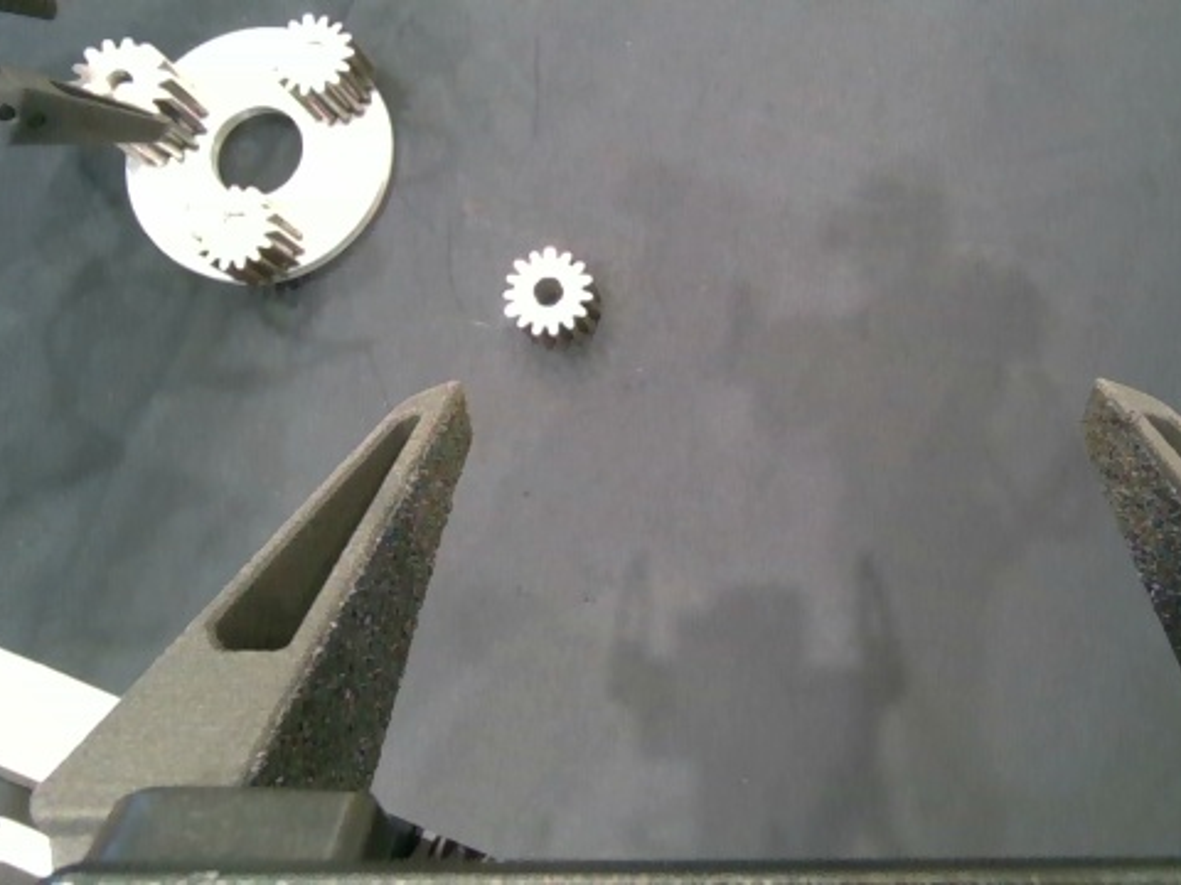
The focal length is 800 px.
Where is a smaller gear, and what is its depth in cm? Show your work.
Location: (252, 244)
Edges: (221, 268), (277, 213)
Apparent span = √((277 − 221)² + (268 − 213)²) = 78 px
True span ≈ 3.8 cm
Distance = focal length × true span ÷ apparent span = 800 × 3.8 ÷ 78 = 39.0 cm
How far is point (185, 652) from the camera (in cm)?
7.6
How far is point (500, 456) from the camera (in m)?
0.389
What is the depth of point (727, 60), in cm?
41.3
